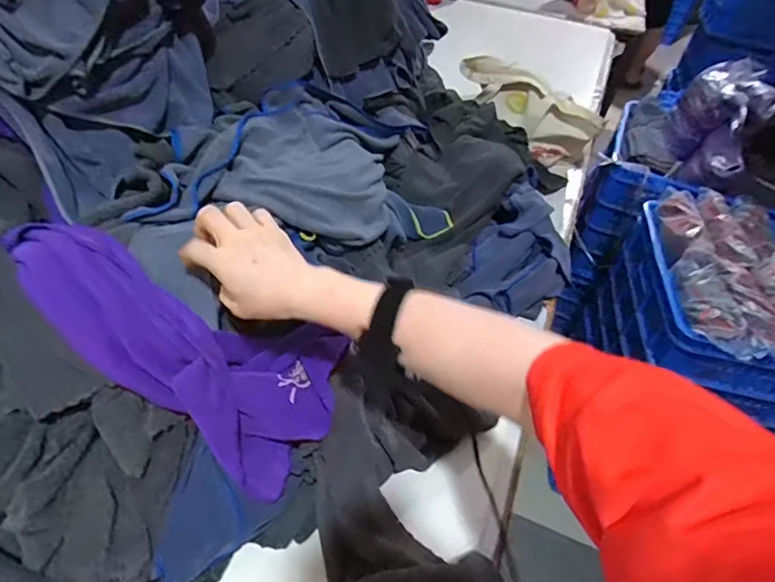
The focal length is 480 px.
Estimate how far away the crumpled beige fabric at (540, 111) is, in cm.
103.6
